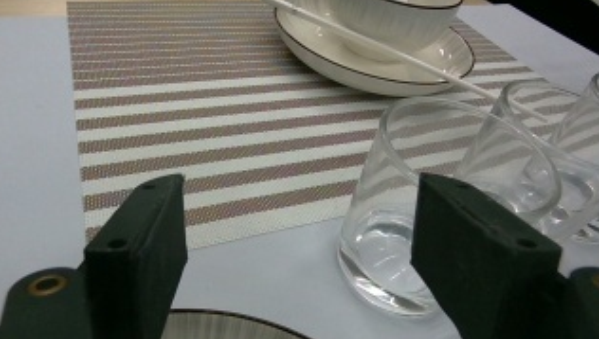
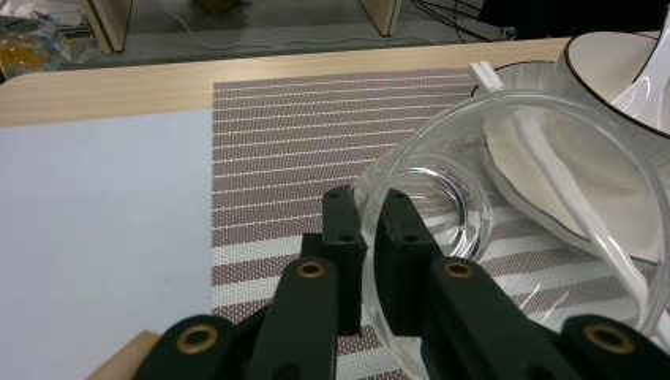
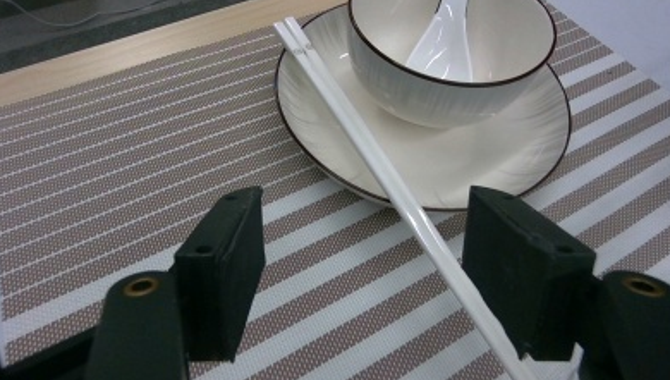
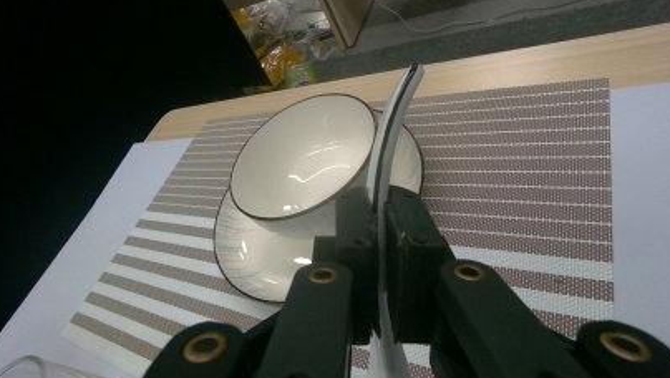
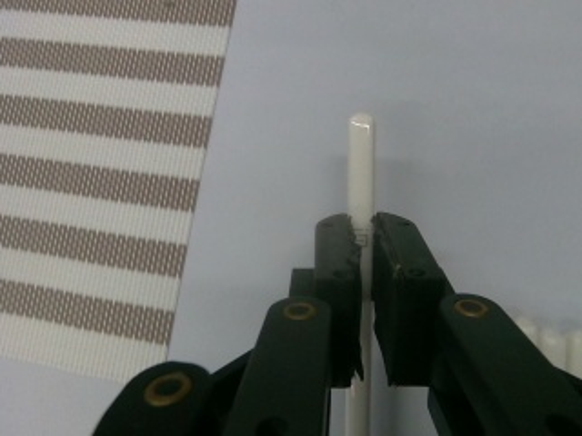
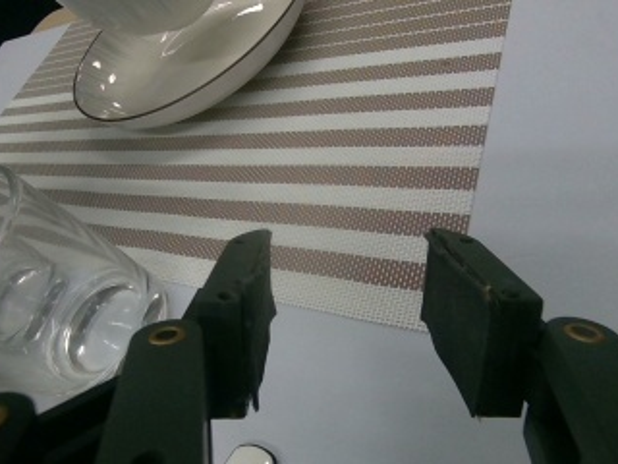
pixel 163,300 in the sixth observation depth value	0.199m
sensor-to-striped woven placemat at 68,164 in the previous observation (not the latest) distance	0.150m
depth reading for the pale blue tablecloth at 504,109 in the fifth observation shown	0.121m
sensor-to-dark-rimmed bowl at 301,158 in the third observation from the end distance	0.298m
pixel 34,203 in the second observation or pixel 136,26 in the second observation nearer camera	pixel 34,203 in the second observation
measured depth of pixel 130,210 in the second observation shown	0.198m
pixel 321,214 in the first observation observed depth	0.245m
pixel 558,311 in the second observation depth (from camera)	0.184m
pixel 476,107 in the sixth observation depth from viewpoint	0.186m
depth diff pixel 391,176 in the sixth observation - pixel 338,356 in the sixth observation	0.032m
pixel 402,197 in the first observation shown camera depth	0.161m
